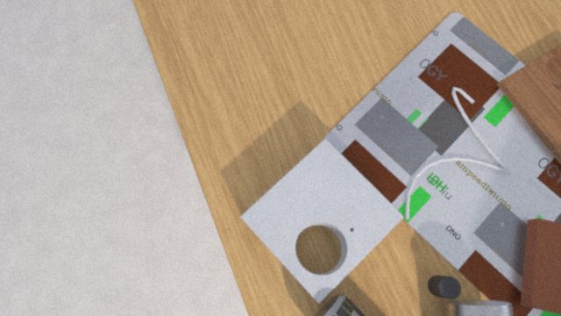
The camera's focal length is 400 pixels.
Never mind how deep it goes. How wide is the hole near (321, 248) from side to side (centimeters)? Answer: 5
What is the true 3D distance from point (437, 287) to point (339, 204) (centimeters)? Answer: 12
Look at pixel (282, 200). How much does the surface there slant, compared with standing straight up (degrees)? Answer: 90
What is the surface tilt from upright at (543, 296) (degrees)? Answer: 90
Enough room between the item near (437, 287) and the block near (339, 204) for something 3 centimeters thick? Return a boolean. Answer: true
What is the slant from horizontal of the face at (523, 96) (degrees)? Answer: 0
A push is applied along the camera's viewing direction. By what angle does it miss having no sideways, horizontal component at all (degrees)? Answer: 15
